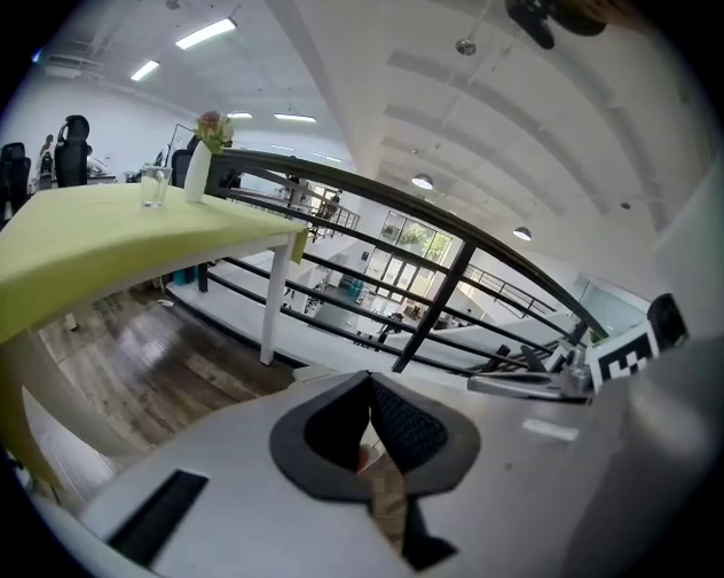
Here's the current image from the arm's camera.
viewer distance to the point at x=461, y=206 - 5.65 metres
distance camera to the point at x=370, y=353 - 1.10 metres
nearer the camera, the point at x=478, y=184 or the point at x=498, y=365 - the point at x=498, y=365
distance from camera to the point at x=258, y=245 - 0.41 metres
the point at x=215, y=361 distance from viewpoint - 0.70 metres
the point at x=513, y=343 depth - 2.44 metres
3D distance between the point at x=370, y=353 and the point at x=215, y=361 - 0.91 metres
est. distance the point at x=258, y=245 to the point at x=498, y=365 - 3.73 metres
